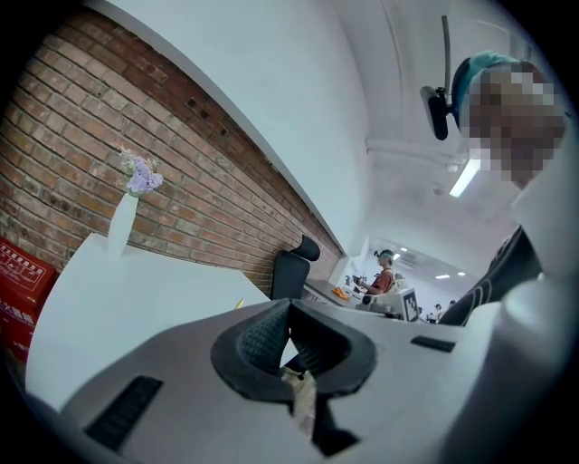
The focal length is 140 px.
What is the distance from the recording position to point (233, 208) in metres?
0.716

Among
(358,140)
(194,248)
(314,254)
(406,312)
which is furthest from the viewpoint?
(358,140)

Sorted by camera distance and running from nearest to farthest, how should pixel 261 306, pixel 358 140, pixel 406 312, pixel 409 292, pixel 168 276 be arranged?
1. pixel 261 306
2. pixel 406 312
3. pixel 409 292
4. pixel 168 276
5. pixel 358 140

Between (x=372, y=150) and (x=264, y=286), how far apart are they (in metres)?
2.390

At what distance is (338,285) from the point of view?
2.899m

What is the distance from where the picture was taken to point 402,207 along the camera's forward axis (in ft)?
8.853

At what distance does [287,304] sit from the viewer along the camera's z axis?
9.9cm

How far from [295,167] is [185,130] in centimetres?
59.2

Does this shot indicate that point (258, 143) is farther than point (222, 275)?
No

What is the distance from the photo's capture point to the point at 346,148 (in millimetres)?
1196

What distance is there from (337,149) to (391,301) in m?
1.273

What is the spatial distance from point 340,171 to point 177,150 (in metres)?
1.305

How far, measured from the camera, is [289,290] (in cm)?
110.9

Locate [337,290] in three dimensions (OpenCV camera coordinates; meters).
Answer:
(0.690, 0.844, 1.826)

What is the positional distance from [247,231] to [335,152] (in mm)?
978

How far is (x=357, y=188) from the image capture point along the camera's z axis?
188.6cm

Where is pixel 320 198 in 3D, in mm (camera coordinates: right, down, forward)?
(259, -278, 1119)

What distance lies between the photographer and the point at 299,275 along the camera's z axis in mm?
1225

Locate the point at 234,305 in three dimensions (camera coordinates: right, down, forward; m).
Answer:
(-0.226, 0.303, 0.499)

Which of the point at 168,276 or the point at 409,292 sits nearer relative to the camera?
the point at 409,292

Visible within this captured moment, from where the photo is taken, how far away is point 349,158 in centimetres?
133.0

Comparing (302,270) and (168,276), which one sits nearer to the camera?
(168,276)

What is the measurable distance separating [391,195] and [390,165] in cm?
99.8
